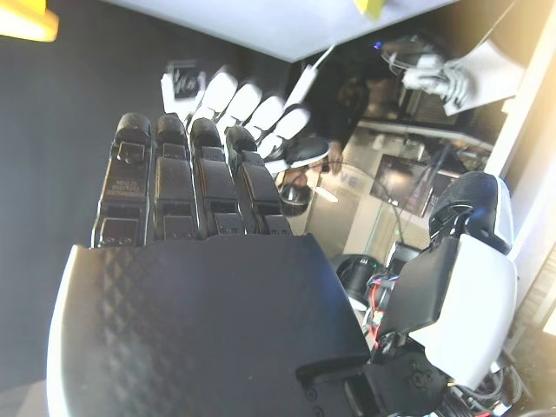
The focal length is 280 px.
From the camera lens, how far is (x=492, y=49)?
2.333 feet

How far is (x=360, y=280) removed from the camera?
0.518 metres

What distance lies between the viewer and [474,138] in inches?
51.98

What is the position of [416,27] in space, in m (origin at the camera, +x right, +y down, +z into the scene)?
(0.351, -0.507, 0.681)

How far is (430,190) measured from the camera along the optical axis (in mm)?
1812

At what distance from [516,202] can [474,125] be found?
1262 millimetres

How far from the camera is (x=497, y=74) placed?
775 mm

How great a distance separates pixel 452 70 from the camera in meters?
0.815

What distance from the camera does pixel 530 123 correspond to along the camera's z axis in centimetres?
34.3

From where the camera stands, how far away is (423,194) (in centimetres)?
187.7

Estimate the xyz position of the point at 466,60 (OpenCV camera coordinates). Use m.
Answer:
(0.551, -0.486, 0.780)

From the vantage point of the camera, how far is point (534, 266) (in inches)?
12.99

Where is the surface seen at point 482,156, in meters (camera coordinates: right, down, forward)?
(1.065, -0.360, 1.412)
